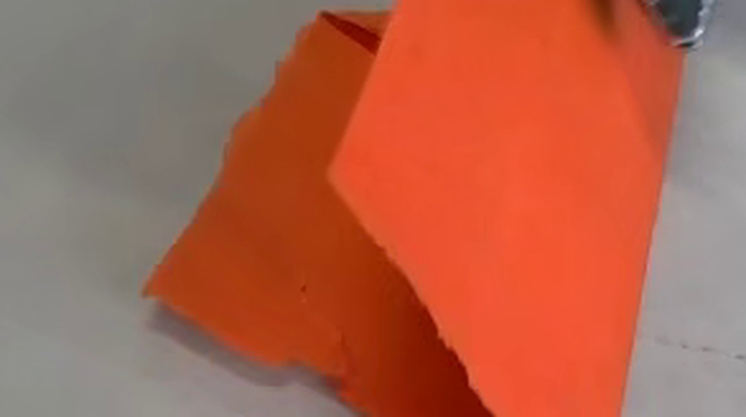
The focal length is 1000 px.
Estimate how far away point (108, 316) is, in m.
0.141
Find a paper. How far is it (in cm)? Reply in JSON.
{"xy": [454, 130], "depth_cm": 14.6}
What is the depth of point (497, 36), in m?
0.157
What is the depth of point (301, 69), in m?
0.174
